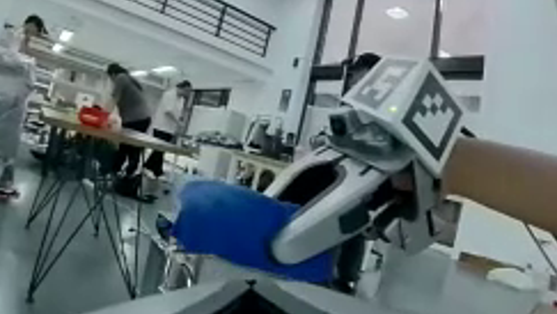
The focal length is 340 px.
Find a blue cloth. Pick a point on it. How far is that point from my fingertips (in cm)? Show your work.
Where the fingertips would meet: pixel (274, 275), depth ~ 11.0 cm
Blue cloth: pixel (228, 221), depth ~ 23.7 cm
Forward = object depth - fingertip depth = 23.7 - 11.0 = 12.7 cm
Right of the fingertips ~ -2.4 cm
Down from the fingertips ~ 2.1 cm
Straight-line distance = sqrt(forward**2 + right**2 + down**2) = sqrt(12.7**2 + (-2.4)**2 + 2.1**2) = 13.1 cm
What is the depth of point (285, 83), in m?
7.137
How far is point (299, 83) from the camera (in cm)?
686.1
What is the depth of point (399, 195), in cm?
25.9
